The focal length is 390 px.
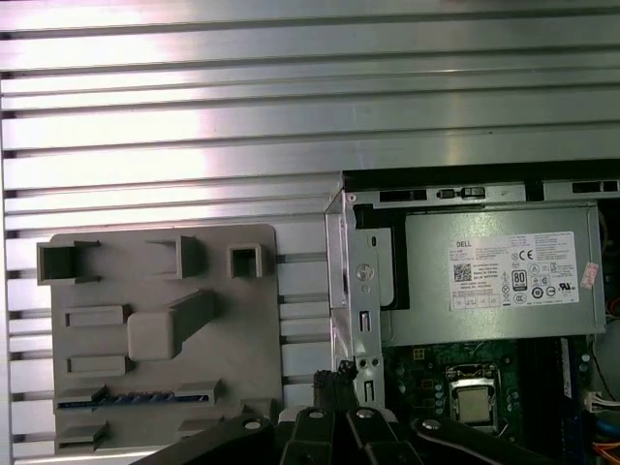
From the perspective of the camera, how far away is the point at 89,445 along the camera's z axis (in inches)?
13.48

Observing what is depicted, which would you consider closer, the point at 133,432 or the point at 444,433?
the point at 444,433

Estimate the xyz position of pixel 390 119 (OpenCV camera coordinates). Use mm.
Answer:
(83, -119, 385)

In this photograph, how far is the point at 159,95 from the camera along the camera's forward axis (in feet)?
1.252

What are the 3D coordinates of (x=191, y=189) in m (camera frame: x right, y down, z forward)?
(-0.116, -0.048, 0.380)

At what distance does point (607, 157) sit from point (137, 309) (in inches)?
19.45

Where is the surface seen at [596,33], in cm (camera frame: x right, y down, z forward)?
(29.6, -21.1, 39.2)

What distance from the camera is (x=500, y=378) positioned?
0.363 m

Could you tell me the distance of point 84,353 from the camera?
36.3 cm

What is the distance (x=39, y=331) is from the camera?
0.373 meters

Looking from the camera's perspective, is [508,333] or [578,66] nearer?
[508,333]

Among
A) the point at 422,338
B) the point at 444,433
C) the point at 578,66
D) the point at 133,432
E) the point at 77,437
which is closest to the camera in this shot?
the point at 444,433

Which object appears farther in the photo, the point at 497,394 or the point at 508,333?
the point at 497,394

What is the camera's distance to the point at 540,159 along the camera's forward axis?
0.387 meters

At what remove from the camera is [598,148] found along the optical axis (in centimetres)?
38.8

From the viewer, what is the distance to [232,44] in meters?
0.384

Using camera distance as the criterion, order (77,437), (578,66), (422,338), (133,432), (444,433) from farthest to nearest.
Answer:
(578,66) > (133,432) > (77,437) > (422,338) > (444,433)

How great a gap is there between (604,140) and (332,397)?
1.369 feet

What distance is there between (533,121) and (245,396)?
39.8 cm

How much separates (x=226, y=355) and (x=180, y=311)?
119mm

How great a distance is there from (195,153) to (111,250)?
4.87 inches

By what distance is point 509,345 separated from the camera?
365mm

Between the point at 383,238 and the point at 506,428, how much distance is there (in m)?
0.275
